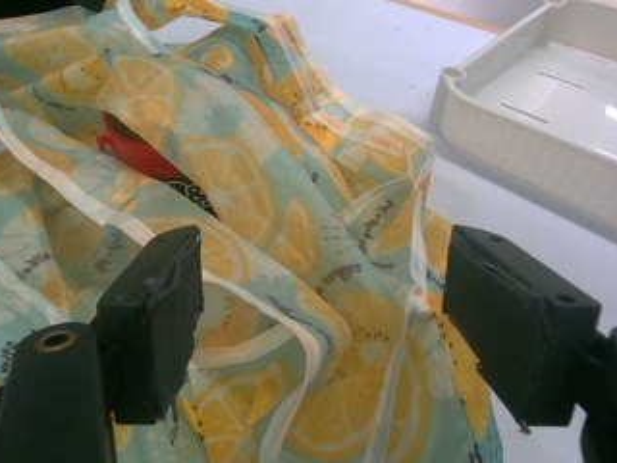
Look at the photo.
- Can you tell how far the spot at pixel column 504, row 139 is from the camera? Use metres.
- About 0.253 m from the camera.
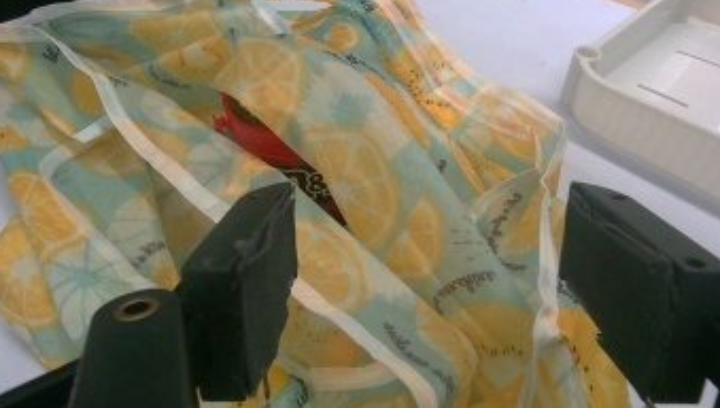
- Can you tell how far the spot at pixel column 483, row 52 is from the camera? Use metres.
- About 0.343 m from the camera.
